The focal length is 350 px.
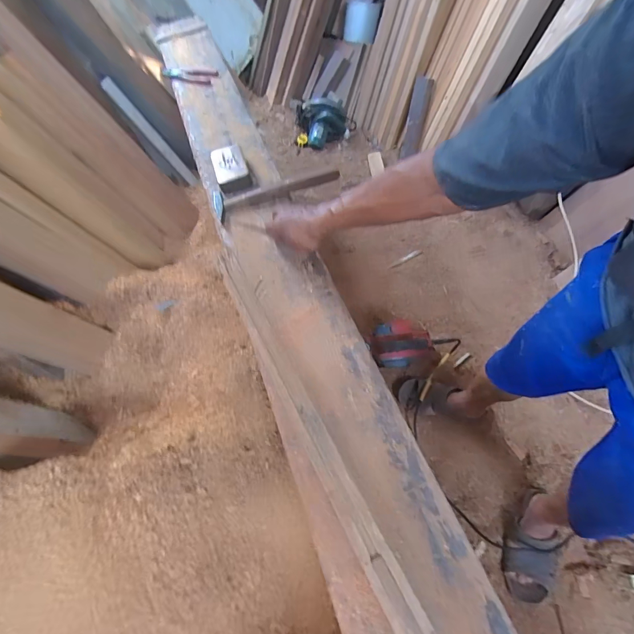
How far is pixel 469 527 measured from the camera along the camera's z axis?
981 mm

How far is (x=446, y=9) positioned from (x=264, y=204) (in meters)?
1.429

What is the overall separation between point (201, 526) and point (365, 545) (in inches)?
14.04

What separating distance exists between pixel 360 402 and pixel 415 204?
28.7 cm

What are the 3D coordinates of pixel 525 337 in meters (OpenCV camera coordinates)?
(0.397, 0.039, 0.674)

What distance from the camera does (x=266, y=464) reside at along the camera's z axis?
0.696 m

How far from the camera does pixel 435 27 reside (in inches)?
60.11

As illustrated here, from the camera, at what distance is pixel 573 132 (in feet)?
0.775

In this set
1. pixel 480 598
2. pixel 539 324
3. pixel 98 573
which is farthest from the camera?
pixel 539 324

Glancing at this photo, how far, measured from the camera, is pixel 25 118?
2.899ft

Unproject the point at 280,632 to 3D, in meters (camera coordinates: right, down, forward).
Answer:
(-0.061, 0.520, 0.583)

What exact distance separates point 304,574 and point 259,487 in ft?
0.541

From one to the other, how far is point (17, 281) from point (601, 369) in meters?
1.094

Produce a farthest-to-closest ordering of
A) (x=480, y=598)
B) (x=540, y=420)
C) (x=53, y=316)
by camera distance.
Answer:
(x=540, y=420) > (x=53, y=316) > (x=480, y=598)

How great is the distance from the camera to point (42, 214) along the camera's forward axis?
2.748ft

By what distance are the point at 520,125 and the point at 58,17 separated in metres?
1.531

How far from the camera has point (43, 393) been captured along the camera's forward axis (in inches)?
31.42

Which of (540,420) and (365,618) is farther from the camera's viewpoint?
(540,420)

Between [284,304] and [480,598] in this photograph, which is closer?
[480,598]

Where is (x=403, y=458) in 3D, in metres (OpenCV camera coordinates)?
(0.118, 0.192, 0.479)

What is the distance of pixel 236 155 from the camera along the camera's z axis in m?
0.805

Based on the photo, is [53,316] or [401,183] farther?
[53,316]

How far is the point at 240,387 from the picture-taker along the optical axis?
0.724 metres
